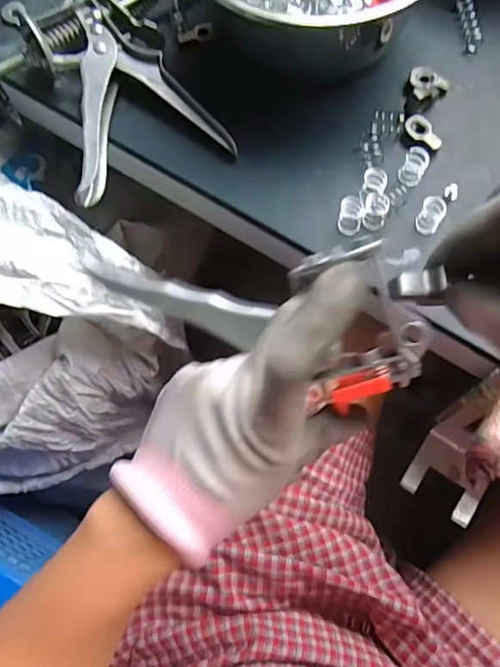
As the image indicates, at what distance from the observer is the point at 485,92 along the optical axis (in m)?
0.389

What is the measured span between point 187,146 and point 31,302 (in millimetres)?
160

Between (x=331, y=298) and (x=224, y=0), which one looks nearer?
(x=331, y=298)

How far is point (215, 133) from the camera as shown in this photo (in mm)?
369

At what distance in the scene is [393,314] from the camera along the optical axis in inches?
8.96

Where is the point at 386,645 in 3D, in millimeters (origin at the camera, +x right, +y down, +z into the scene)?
(102, 233, 337)

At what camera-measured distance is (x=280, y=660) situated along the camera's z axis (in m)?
0.311

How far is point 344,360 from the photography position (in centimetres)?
23.5

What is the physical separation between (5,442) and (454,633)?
403 mm

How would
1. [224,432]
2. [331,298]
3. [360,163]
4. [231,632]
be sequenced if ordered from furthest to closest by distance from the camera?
[360,163]
[231,632]
[224,432]
[331,298]

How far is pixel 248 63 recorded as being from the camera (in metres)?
0.390

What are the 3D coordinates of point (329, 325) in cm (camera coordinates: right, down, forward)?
(2.9, -0.2, 17.6)

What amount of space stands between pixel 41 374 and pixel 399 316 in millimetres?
325

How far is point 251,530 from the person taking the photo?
13.90 inches

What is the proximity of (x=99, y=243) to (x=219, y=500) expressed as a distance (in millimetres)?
252

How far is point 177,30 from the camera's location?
1.331ft

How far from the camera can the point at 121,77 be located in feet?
1.250

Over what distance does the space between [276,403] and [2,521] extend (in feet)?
1.618

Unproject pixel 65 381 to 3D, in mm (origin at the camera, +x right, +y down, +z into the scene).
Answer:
(-159, 44, 428)

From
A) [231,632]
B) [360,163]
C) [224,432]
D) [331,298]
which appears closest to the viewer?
[331,298]

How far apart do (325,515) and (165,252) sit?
0.918 ft

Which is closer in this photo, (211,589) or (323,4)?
(211,589)

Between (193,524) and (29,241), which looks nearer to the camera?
(193,524)
